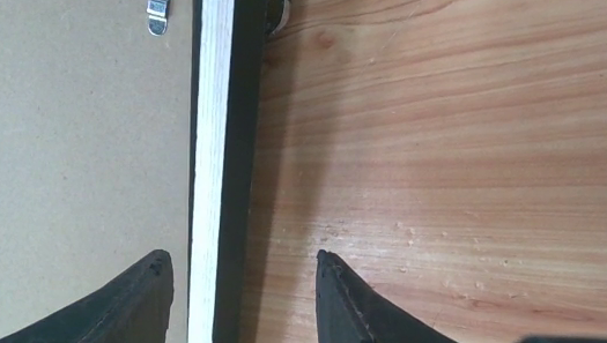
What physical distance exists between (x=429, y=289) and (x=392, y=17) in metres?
0.114

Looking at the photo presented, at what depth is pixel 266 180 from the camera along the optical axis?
0.246 m

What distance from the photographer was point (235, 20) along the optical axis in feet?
0.607

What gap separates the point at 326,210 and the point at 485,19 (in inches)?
3.98

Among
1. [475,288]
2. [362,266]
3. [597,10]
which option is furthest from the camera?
[362,266]

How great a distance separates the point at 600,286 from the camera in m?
0.182

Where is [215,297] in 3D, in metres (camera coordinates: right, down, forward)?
(-0.038, 0.054, 0.206)

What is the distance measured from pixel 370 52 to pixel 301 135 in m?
0.048

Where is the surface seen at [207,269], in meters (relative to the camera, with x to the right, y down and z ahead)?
(-0.040, 0.041, 0.204)

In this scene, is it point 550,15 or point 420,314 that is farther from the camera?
point 420,314

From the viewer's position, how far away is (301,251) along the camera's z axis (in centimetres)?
23.9

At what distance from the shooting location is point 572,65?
0.184 metres

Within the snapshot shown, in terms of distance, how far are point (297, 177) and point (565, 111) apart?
0.366 ft

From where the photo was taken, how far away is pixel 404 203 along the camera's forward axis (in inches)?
8.44

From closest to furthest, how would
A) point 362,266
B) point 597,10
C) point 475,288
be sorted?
point 597,10
point 475,288
point 362,266

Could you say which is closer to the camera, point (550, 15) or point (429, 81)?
point (550, 15)

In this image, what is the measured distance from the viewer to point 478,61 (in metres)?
0.198

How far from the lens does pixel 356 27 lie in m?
0.221

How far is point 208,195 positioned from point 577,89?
0.140 m

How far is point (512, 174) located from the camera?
19.4cm

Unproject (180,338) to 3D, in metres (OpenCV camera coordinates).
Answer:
(-0.060, 0.083, 0.235)

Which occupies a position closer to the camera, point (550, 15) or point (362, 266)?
point (550, 15)

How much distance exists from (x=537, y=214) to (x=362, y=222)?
0.069m
